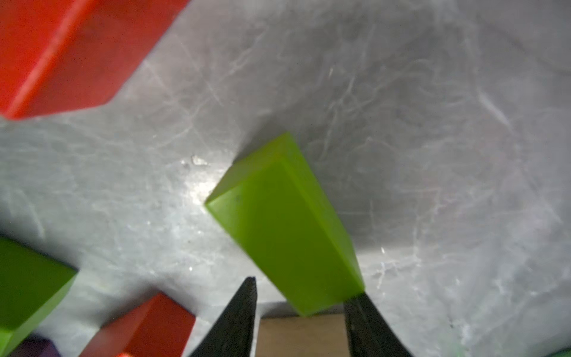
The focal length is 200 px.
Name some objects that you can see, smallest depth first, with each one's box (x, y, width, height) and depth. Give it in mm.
1. red block: [79, 293, 116, 64]; 108 mm
2. tan wooden block: [255, 314, 95, 43]; 118 mm

